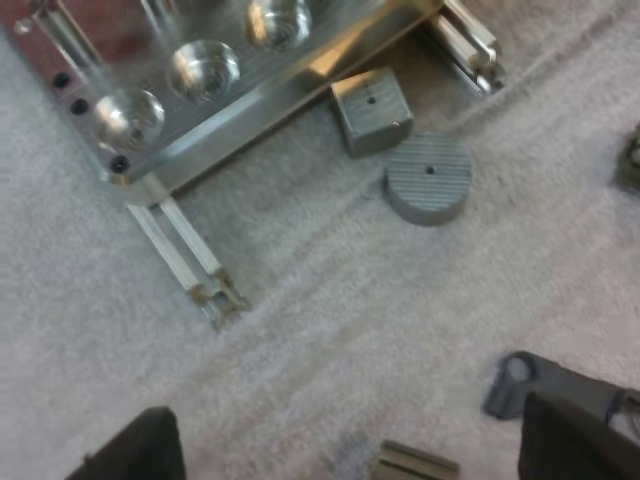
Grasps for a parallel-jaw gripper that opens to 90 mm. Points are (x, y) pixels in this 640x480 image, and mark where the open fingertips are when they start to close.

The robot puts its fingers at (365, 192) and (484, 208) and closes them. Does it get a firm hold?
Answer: Yes

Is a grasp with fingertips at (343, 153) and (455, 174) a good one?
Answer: No

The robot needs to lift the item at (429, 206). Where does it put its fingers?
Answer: [[370, 176], [484, 196]]

